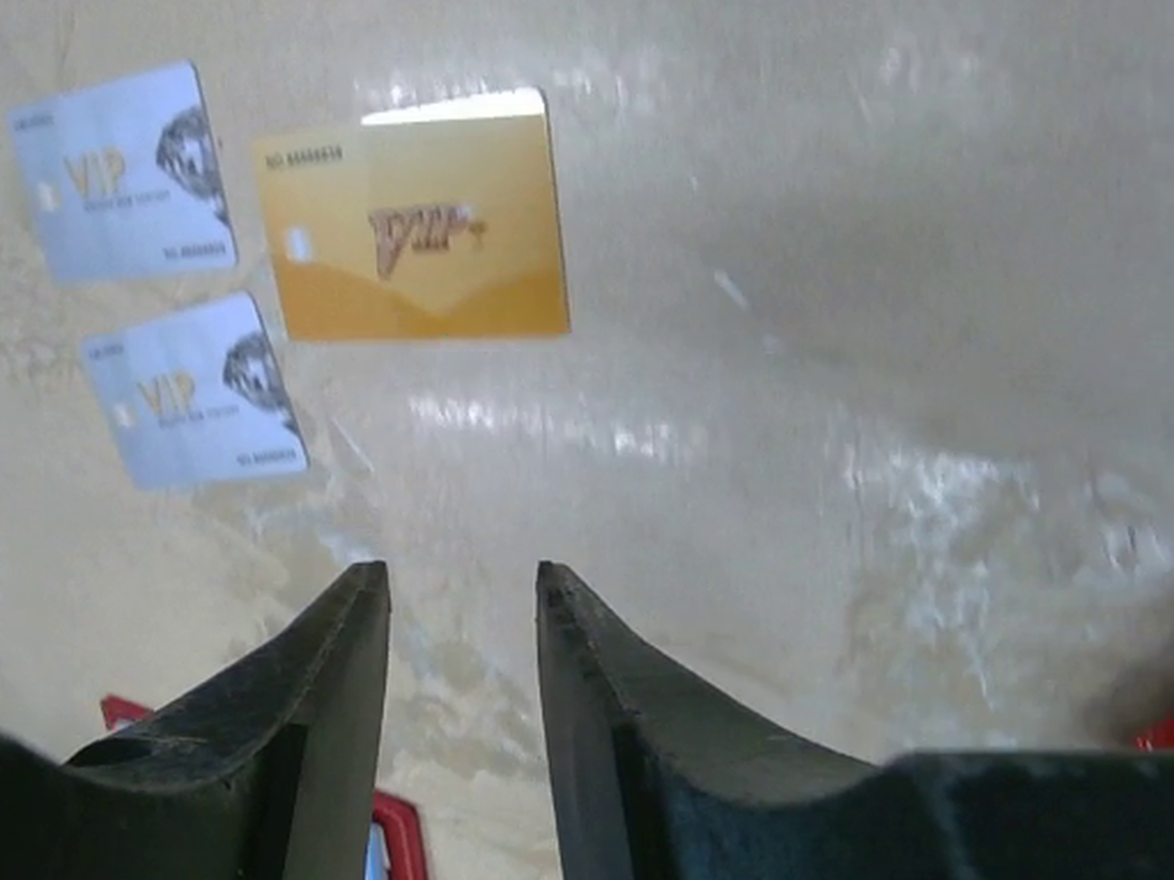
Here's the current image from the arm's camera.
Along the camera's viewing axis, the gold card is 22cm out.
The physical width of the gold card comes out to 5cm.
